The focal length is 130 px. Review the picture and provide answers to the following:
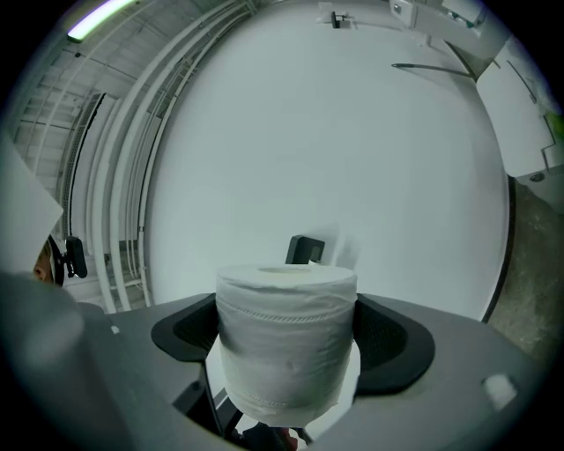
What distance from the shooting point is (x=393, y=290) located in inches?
13.87

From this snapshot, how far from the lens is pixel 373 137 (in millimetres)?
336

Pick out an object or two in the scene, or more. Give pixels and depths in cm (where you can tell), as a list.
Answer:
- full white roll (286,352)
- black holder (305,248): 40.6 cm

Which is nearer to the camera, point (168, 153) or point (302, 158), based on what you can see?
point (302, 158)

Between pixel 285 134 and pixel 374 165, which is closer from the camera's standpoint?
pixel 374 165

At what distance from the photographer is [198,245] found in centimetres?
60.8

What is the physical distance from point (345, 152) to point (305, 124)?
177mm

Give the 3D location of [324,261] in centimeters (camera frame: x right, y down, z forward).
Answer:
(14.1, 11.7, 43.1)

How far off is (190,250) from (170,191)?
0.43 metres

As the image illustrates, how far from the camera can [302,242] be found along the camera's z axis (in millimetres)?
407

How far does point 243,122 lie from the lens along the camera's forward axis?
485 mm

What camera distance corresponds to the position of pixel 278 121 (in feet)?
1.43

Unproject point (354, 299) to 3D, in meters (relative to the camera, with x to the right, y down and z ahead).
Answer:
(0.053, 0.055, 0.085)

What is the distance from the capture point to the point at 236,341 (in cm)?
7.3

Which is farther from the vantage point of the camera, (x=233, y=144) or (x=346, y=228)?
(x=233, y=144)

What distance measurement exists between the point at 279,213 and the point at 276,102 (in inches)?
18.45

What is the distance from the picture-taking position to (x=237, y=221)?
0.52 metres

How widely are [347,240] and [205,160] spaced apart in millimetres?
718
